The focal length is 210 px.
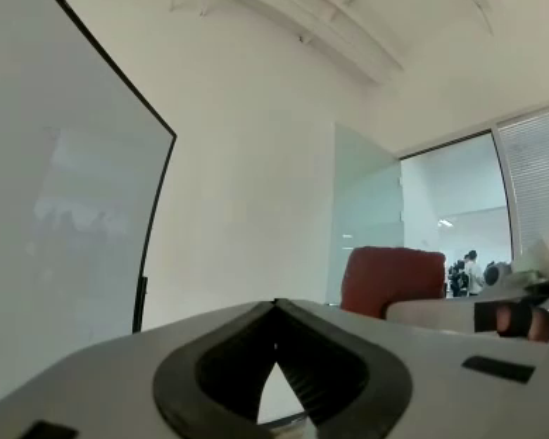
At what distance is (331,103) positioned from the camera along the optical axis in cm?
192.8

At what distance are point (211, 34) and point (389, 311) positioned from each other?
6.662 feet

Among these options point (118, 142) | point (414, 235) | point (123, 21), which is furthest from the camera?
point (414, 235)

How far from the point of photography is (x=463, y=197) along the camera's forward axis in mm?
2695

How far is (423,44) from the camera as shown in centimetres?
163.4

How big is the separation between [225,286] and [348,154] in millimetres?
1283

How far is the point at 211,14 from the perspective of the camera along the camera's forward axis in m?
1.318

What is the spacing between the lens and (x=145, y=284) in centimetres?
71.7

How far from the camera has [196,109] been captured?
122.4cm

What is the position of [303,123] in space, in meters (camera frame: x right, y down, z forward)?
(0.250, -0.822, 1.692)

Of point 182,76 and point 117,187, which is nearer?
point 117,187

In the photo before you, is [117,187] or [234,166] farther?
[234,166]

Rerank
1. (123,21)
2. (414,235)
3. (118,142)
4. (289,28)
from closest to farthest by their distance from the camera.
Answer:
(118,142) → (123,21) → (289,28) → (414,235)

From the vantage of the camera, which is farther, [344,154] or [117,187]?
[344,154]

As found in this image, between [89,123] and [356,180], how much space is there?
1.597 meters

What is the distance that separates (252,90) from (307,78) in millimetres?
711

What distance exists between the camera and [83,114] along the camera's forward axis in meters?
0.381

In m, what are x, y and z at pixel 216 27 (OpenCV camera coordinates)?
(-0.489, -1.596, 1.332)

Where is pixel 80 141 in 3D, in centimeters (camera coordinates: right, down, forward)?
(-48.2, -18.4, 39.5)

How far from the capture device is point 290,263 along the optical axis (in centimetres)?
149.0

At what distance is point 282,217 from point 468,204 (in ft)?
10.580

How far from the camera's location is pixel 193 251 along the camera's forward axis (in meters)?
1.159

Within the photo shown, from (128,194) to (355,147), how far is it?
158.1 cm
